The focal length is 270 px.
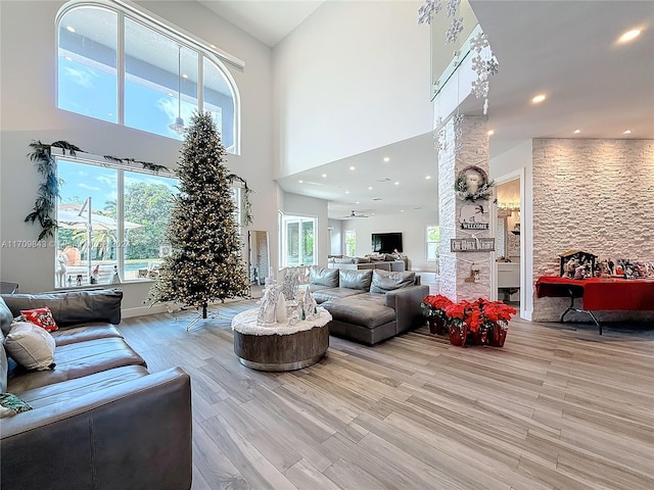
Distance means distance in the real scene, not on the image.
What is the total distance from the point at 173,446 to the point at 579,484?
208 cm

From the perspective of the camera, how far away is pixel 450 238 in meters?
3.94

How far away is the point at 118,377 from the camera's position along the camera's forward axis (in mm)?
1697

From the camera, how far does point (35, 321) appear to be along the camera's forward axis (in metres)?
2.44

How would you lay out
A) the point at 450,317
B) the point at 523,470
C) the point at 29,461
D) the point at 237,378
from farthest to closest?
the point at 450,317
the point at 237,378
the point at 523,470
the point at 29,461

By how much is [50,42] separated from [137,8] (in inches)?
64.7

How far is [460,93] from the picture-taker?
3453 millimetres

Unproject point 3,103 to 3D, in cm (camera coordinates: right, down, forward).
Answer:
(-465, -204, 392)

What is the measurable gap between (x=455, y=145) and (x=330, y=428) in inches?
148

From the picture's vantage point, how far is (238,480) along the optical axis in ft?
4.83

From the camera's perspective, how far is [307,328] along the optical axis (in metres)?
2.74

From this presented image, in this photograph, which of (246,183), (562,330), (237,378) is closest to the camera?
(237,378)

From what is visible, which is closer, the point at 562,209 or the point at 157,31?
the point at 562,209

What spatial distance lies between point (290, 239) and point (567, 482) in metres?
9.70

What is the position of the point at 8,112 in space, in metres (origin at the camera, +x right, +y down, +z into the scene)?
(-4.62, -1.92, 3.96)

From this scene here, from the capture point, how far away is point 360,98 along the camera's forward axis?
536 centimetres

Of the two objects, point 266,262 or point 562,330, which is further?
point 266,262

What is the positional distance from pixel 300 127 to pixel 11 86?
15.6ft

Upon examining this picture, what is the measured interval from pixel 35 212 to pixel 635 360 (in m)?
7.98

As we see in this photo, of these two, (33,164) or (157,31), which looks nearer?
(33,164)

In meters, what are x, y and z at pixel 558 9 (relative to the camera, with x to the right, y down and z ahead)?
(1.76, -1.79, 2.07)

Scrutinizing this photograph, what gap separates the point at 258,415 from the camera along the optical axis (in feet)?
6.61

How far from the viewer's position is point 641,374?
8.64 feet
